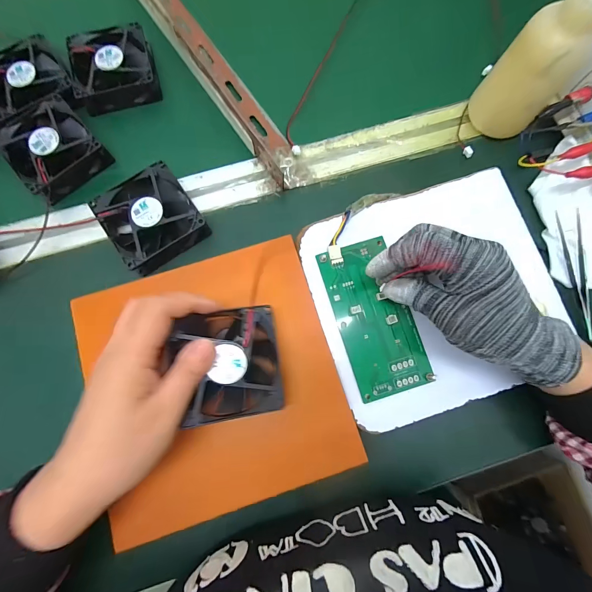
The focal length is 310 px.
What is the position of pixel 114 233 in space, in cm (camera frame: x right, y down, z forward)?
(-17.3, -6.0, 29.7)

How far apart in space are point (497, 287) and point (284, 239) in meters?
0.17

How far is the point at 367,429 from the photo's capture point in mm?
259

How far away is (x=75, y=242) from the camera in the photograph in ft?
1.07

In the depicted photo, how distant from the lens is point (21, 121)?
31.1 centimetres

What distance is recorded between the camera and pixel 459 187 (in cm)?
30.2

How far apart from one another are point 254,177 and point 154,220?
4.22 inches

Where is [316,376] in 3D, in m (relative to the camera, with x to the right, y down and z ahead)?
(0.018, 0.068, 0.264)

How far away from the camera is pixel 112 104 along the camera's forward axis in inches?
13.08

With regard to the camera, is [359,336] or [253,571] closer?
[253,571]

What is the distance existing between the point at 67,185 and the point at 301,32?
1.399ft

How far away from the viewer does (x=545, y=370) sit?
0.21 metres

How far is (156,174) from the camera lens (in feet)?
0.96

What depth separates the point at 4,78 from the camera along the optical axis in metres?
0.32

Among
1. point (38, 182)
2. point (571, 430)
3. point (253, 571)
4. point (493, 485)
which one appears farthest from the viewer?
point (493, 485)

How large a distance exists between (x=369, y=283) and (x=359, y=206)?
73 millimetres

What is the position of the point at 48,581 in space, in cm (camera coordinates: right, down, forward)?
(-15.5, 17.9, 19.5)

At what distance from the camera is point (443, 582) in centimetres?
17.1

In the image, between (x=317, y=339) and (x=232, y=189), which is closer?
(x=317, y=339)

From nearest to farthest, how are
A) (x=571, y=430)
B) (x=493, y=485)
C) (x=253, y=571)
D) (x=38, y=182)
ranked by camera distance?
(x=253, y=571), (x=571, y=430), (x=38, y=182), (x=493, y=485)

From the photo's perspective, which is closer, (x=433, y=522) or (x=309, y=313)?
(x=433, y=522)

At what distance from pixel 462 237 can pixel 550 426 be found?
0.585ft

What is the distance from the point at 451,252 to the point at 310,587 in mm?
219
